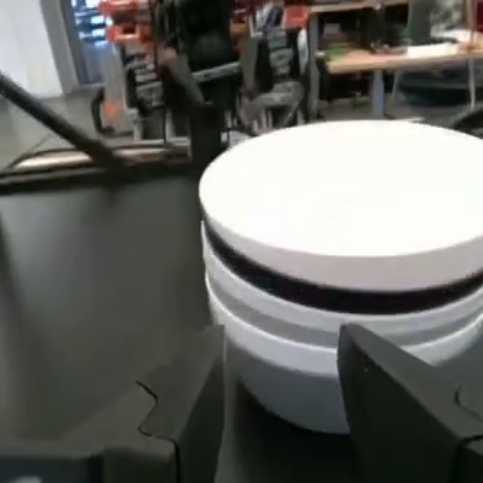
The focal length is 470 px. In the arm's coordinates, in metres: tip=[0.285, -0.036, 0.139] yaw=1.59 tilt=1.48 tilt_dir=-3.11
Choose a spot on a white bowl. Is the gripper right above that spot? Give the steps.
White bowl: pixel (364, 183)
Going straight down, the gripper lands: below the picture
Error right in the picture ~ 0.049 m
Error up in the picture ~ 0.122 m
Picture right, in the arm's axes = (cos(yaw), sin(yaw)) = (cos(1.59), sin(1.59)) = (-0.019, 1.000)
Picture up, in the arm's axes = (-sin(yaw), cos(yaw)) = (-1.000, -0.019)
Move = error right * picture right + error up * picture up = 0.049 * (-0.019, 1.000) + 0.122 * (-1.000, -0.019) = (-0.123, 0.047) m
Target = tip + move = (0.285, -0.036) + (-0.123, 0.047) = (0.162, 0.011) m
Length of the move = sqrt((-0.123)**2 + 0.047**2) = 0.132 m
Lined up (within 0.02 m)? 0.132 >= 0.02, so no
